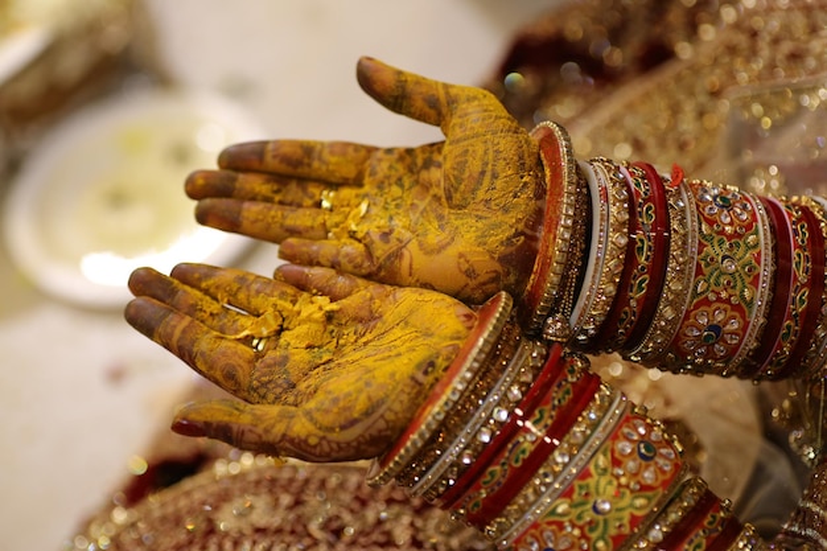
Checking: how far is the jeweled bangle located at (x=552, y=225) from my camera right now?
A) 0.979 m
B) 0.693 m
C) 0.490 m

C

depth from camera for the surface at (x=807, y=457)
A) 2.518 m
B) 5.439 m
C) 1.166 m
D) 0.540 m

D

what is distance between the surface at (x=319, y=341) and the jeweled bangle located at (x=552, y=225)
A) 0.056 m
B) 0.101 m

B

